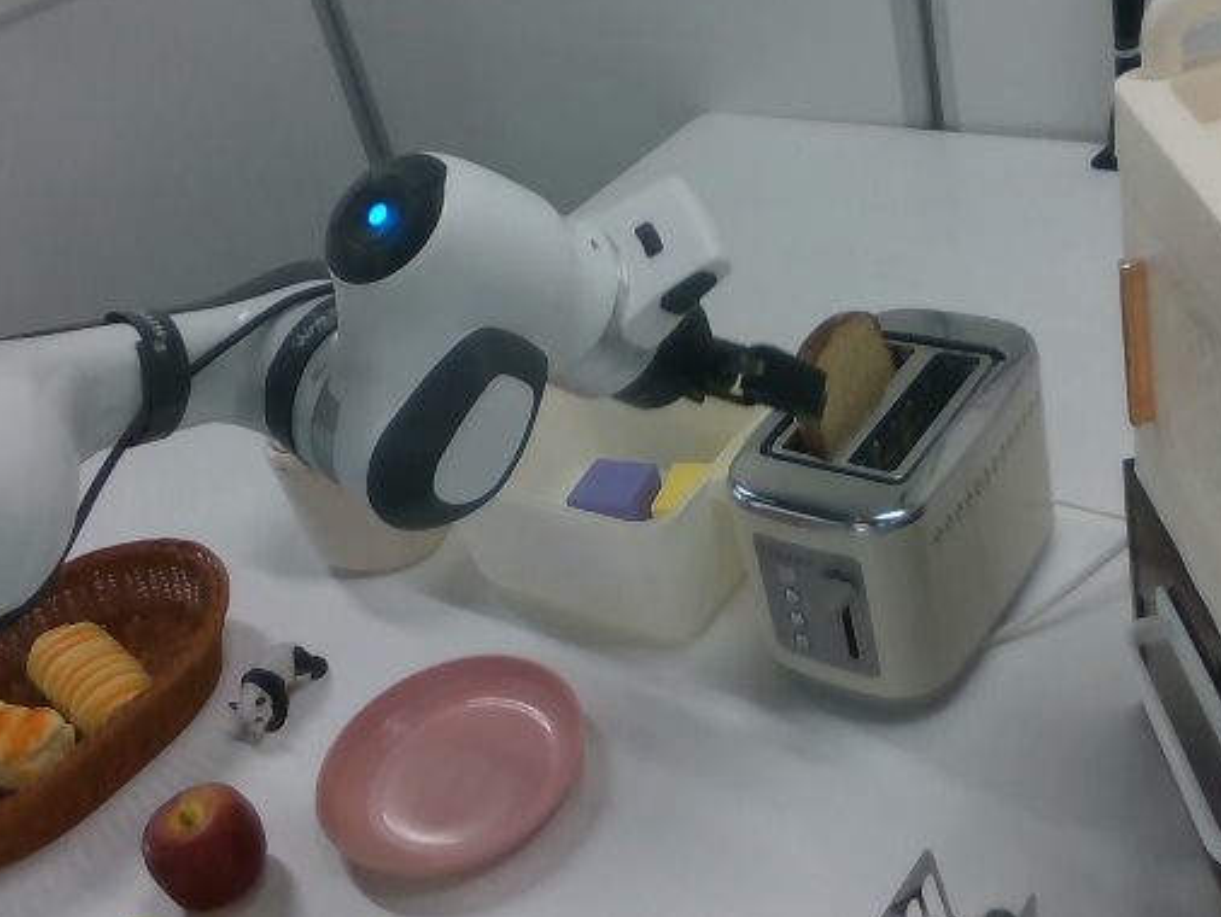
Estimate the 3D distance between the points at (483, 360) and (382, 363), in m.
0.047
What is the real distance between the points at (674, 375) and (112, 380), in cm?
29.9
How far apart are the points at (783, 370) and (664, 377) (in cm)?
7.6
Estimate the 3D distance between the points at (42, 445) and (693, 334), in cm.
37.4
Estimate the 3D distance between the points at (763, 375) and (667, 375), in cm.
5.7
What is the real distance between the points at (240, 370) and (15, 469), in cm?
20.5
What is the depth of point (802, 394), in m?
0.870
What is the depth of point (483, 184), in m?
0.686
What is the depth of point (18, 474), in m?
0.548
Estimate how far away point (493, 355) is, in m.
0.697
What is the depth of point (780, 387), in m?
0.845
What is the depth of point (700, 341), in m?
0.833
